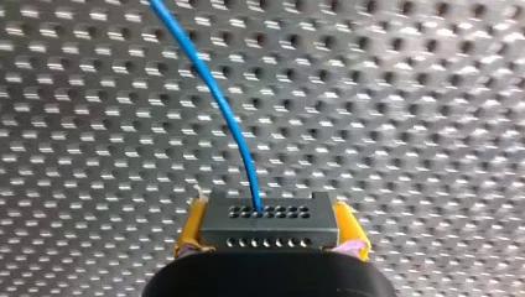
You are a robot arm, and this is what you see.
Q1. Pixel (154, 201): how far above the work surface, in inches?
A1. 0

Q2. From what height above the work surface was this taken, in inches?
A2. 9

